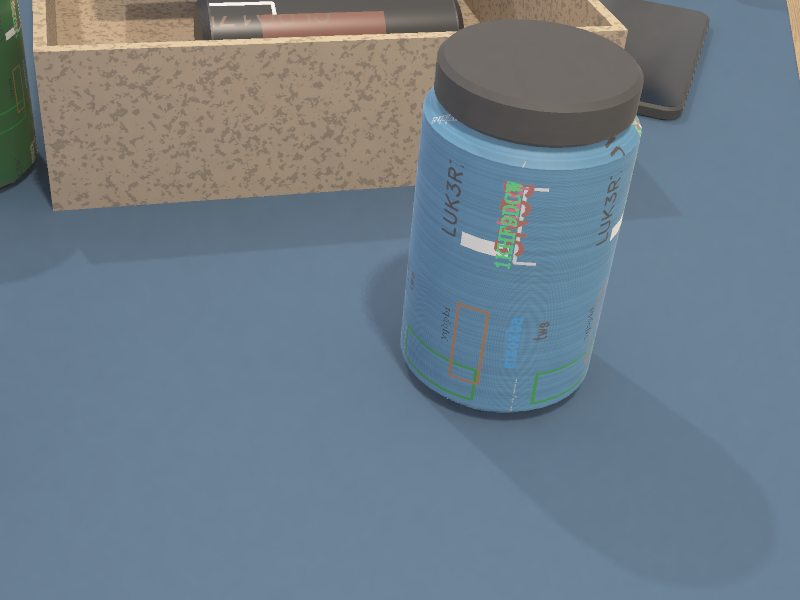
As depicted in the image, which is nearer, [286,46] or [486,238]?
[486,238]

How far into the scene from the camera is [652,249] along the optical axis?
51.0cm

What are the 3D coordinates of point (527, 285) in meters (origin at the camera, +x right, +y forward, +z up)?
(0.042, 0.373, 0.005)

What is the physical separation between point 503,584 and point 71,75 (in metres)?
0.270

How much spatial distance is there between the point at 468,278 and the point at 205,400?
0.107m

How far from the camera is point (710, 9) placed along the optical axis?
29.48 inches

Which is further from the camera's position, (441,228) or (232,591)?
(441,228)

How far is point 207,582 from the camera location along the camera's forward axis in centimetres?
34.3

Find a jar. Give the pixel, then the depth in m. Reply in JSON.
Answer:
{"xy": [517, 210], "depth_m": 0.356}

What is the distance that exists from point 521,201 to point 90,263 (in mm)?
203

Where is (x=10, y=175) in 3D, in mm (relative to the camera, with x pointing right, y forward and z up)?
(-173, 505, 55)

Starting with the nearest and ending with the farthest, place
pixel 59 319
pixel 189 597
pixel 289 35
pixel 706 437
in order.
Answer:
pixel 189 597 < pixel 706 437 < pixel 59 319 < pixel 289 35

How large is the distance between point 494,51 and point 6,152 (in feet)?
0.796

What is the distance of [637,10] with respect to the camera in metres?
0.716

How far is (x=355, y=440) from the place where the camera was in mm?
397

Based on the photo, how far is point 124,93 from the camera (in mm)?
474

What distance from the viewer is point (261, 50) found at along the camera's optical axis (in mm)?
478

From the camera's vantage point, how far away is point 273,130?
1.648ft
